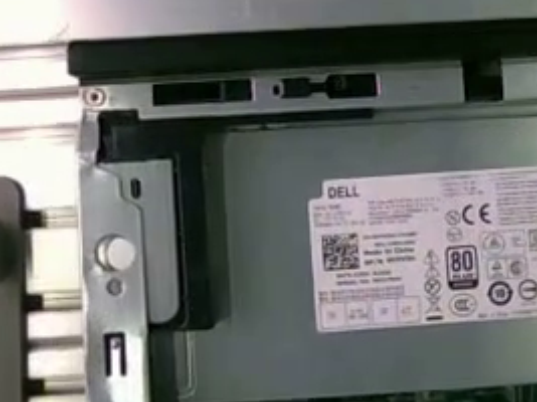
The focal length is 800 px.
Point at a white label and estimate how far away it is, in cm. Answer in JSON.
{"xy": [441, 248], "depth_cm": 22.5}
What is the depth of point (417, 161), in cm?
22.5
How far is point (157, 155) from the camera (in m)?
0.21
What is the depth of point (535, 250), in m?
0.23
